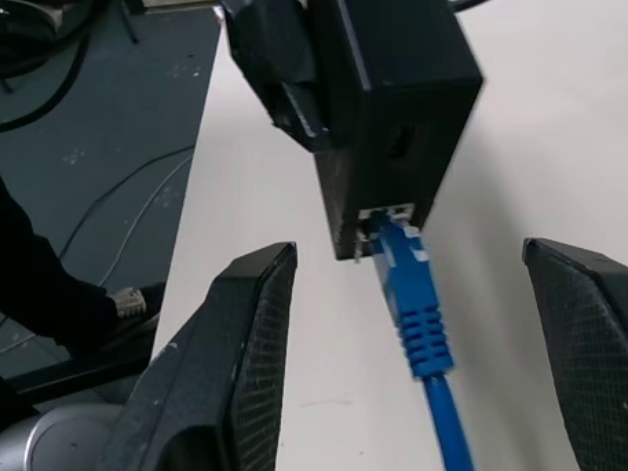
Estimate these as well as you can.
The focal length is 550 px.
### I'd like the distance from the camera to point (434,21). Tell me briefly.
Looks like 0.097 m.

### I'd like the distance from the camera to point (219,302). Tell me briefly.
Looks like 0.075 m.

### I'd like the distance from the camera to point (196,207). Tell me briefly.
Looks like 0.324 m.

### I'd like the distance from the camera to point (484,214). Tell me briefly.
Looks like 0.263 m.

### I'd like the distance from the camera to point (442,11). Tell me briefly.
Looks like 0.098 m.

### I'd like the distance from the camera to point (617,451). Tell me briefly.
Looks like 0.065 m.

### What is the distance between point (617,451) and point (219,302), measured point to point? Tell me briefly.
0.054 m or so.

